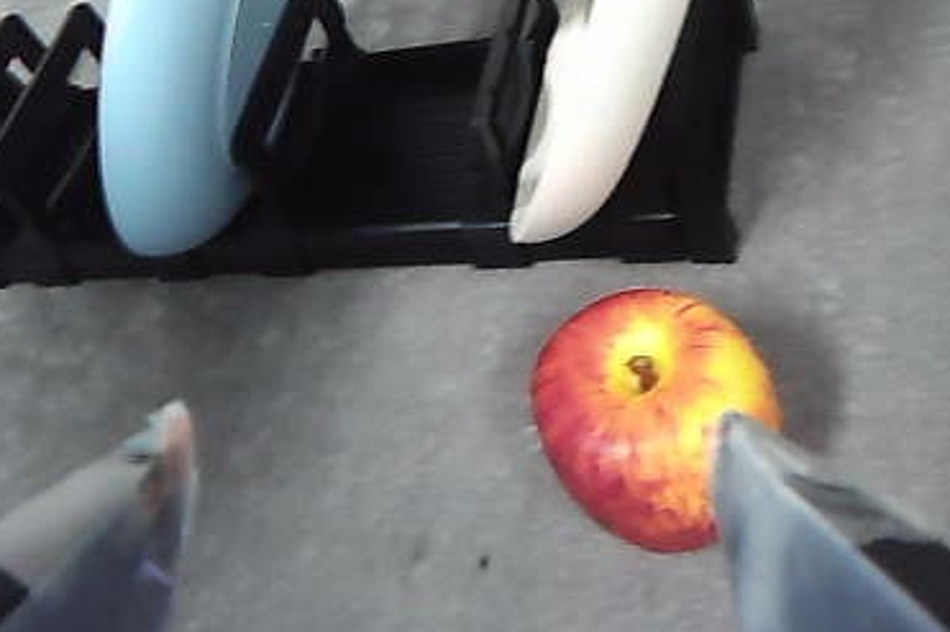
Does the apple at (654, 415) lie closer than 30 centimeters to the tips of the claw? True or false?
true
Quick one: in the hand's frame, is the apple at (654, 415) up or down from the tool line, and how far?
9.1 centimeters down
